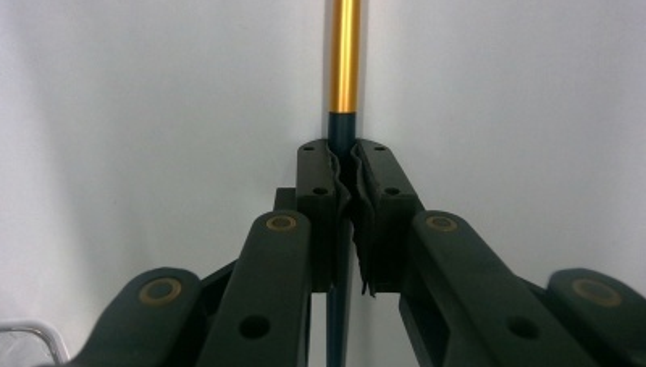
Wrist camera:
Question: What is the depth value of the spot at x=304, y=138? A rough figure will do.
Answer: 10 cm

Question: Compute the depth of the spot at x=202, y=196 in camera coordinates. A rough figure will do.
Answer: 11 cm

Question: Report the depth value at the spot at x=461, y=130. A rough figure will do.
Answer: 11 cm

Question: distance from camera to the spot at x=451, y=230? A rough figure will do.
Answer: 7 cm

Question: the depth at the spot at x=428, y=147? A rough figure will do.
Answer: 11 cm

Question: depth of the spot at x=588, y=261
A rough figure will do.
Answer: 13 cm

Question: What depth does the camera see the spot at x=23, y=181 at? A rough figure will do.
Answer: 11 cm

